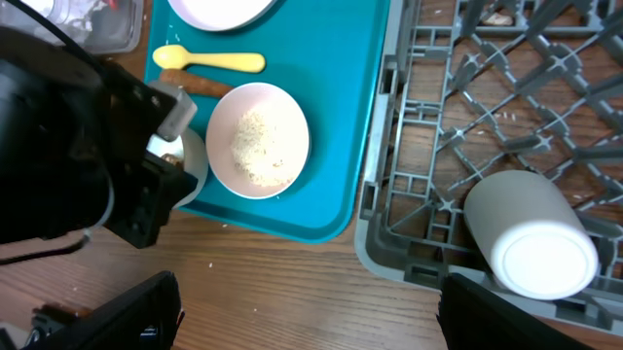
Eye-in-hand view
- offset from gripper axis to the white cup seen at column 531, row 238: right: 139 mm / down: 47 mm
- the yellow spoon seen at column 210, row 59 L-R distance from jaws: left: 122 mm
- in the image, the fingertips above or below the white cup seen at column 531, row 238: below
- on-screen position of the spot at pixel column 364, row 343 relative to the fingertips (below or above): below
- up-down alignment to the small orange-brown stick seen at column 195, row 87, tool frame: up: 9 mm
